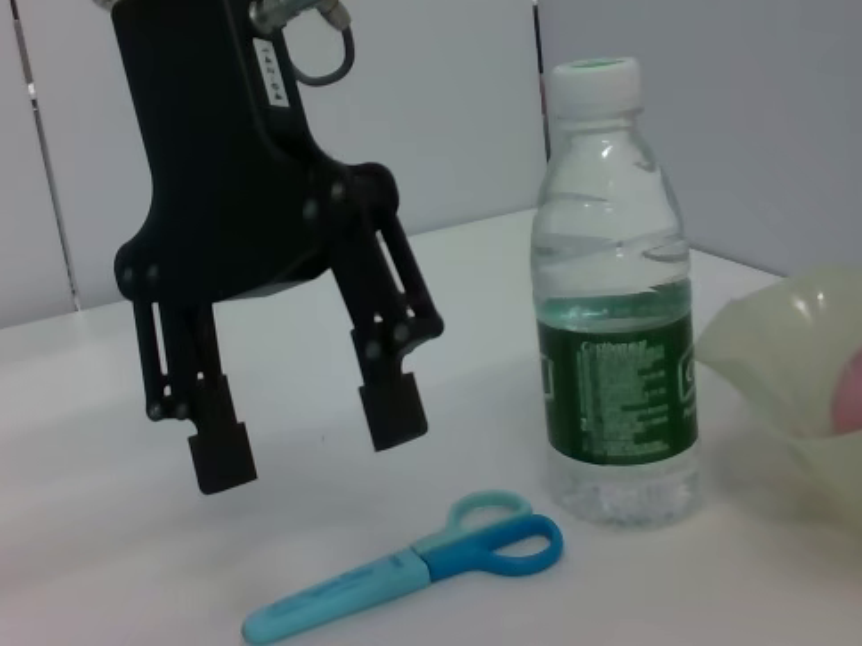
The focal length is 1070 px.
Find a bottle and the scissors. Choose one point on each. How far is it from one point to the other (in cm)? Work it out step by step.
Bottle: pixel (608, 241), depth ≈ 39.2 cm
Scissors: pixel (456, 549), depth ≈ 40.4 cm
Offset in the image plane ≈ 12.7 cm
Depth offset = 40.4 - 39.2 = 1.2 cm
Distance = √(offset in the image plane² + depth offset²) = √(12.7² + 1.2²) = 12.8 cm
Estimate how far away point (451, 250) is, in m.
0.836
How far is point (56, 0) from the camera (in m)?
0.766
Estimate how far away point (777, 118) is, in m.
0.656
